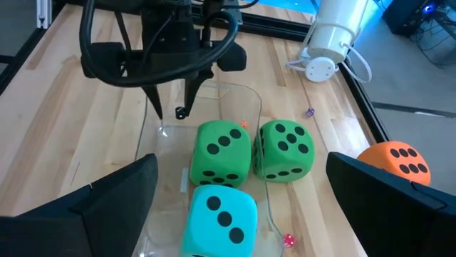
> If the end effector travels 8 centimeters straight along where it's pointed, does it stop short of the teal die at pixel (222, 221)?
yep
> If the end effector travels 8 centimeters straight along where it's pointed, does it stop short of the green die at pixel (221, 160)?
yep
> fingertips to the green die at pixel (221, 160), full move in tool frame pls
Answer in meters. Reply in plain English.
In the end effector's own frame, reaching the green die at pixel (221, 160) takes a move of 0.02 meters to the left, 0.09 meters down and 0.17 meters forward.
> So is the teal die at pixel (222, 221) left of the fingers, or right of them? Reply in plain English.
To grasp the teal die at pixel (222, 221), the jaws have to slide left.
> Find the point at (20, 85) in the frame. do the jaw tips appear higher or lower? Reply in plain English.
The jaw tips are lower in the frame.
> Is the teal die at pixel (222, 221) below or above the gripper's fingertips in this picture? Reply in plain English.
The teal die at pixel (222, 221) appears below the gripper's fingertips in the picture.
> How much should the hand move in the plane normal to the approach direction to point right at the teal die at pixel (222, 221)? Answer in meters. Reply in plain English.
To center the teal die at pixel (222, 221) on the tool axis, the gripper moves 0.02 meters to the left and 0.13 meters down.
